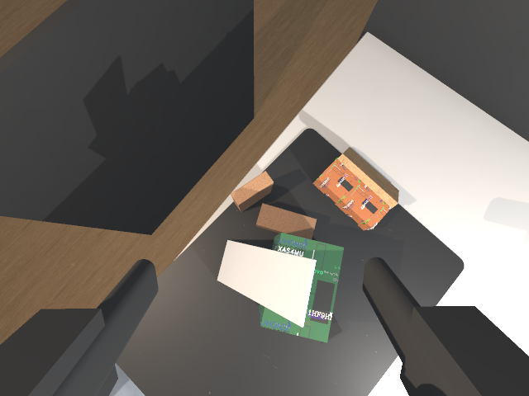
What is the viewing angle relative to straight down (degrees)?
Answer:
11 deg
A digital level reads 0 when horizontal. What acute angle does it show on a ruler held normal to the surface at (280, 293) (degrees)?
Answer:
33 deg
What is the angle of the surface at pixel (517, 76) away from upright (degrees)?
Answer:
0 deg
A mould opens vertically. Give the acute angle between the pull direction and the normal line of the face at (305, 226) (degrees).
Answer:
0 deg
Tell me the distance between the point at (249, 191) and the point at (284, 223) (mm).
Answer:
93 mm
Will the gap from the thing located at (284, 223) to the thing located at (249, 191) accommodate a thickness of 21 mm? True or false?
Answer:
false
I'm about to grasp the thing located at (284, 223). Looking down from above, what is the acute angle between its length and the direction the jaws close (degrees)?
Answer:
17 deg
